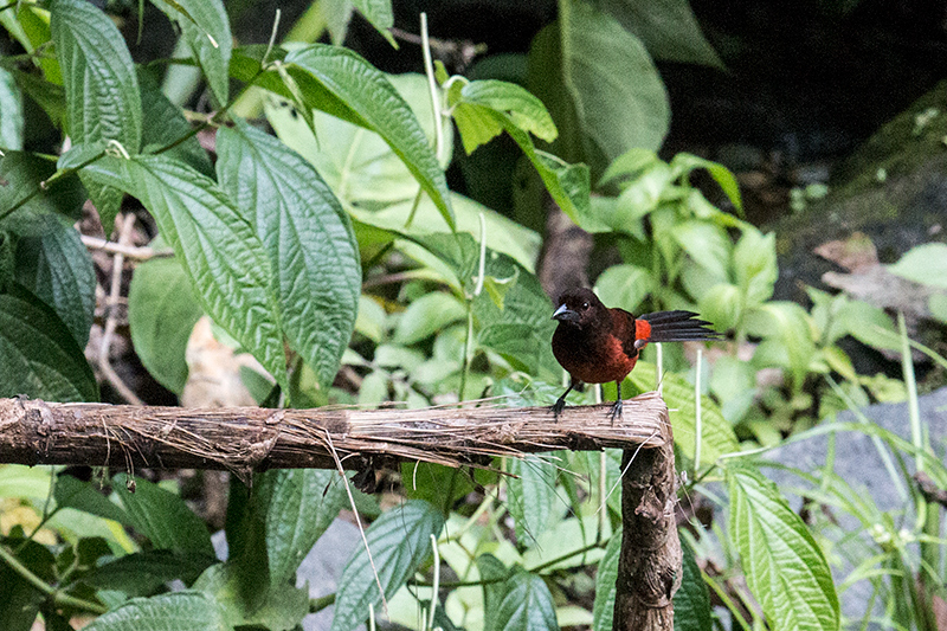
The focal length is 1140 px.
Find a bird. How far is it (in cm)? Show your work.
Pixel: (612, 340)
Edge pixels: (553, 349), (709, 323)
Apparent size = √((709 - 553)² + (349 - 323)²) = 158 px
Physical size ≈ 10.5 cm
Depth = focal length × physical size / apparent size = 1140 × 10.5 / 158 = 75.8 cm
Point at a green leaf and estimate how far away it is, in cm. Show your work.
Pixel: (297, 242)
Edge pixels: (240, 121), (337, 369)
Apparent size = √((337 - 240)² + (369 - 121)²) = 266 px
Physical size ≈ 18.5 cm
Depth = focal length × physical size / apparent size = 1140 × 18.5 / 266 = 79.3 cm
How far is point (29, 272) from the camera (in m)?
0.819
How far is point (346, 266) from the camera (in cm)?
79.2
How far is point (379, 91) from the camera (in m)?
0.803
